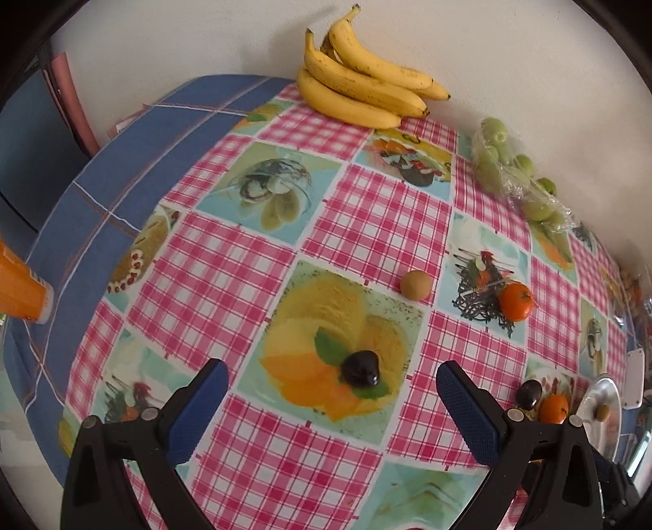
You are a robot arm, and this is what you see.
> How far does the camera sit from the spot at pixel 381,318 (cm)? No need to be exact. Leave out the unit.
19
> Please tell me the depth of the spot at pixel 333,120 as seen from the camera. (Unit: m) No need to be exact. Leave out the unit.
0.29
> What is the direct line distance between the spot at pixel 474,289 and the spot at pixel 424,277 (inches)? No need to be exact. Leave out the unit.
3
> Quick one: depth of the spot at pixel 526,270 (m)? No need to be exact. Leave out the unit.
0.23
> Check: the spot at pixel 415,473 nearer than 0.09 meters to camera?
No
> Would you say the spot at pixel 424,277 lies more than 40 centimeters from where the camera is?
No
